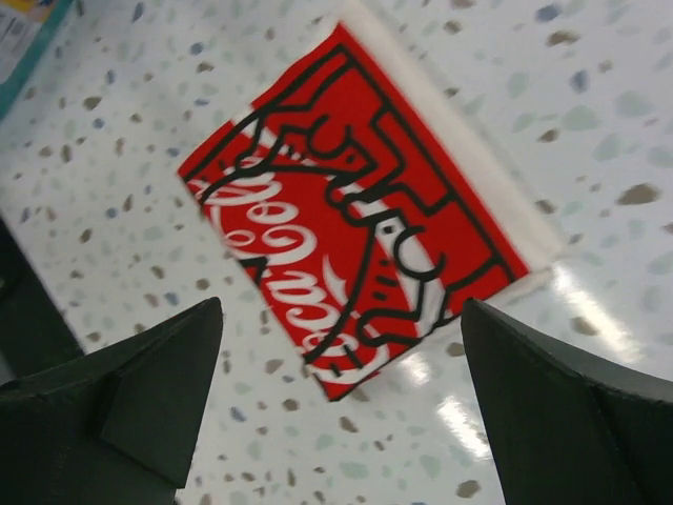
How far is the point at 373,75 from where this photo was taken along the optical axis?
324mm

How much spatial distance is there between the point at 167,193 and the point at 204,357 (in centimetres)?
33.7

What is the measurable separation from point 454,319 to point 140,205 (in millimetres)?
339

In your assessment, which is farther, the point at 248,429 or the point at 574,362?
the point at 248,429

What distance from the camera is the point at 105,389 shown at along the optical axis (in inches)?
3.05

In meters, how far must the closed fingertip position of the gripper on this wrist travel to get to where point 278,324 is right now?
0.247

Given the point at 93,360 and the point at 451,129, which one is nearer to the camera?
the point at 93,360

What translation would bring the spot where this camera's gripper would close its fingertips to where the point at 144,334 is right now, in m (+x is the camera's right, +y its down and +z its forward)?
(-0.051, 0.002, -0.042)

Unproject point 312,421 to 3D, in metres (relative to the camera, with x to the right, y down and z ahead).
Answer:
(-0.029, 0.148, 0.377)

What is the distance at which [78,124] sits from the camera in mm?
461

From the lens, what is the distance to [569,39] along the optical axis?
0.298 m

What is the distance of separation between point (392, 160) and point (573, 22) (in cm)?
16.3

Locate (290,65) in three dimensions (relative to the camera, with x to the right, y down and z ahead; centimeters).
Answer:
(-4.5, -16.0, 34.2)

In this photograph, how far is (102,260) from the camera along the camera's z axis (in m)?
0.455

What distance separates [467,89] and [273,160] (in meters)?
0.165

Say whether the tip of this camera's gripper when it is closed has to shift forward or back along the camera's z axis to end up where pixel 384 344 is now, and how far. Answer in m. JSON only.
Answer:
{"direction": "forward", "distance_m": 0.175}

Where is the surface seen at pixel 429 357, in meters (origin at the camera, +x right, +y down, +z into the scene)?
(0.070, 0.081, 0.340)

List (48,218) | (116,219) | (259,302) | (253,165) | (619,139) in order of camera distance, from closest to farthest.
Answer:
(619,139)
(253,165)
(259,302)
(116,219)
(48,218)

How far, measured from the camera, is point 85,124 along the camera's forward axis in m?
0.457

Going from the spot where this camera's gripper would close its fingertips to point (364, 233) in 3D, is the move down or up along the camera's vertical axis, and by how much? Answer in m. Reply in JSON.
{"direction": "up", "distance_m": 0.038}

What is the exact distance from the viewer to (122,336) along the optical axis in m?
0.449

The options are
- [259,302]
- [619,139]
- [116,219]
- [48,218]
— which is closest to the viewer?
[619,139]

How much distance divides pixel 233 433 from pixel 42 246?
322 millimetres

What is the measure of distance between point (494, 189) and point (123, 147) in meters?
0.379

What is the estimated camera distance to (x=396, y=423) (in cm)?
35.1

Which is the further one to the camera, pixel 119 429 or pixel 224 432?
pixel 224 432

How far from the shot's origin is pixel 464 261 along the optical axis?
306 millimetres
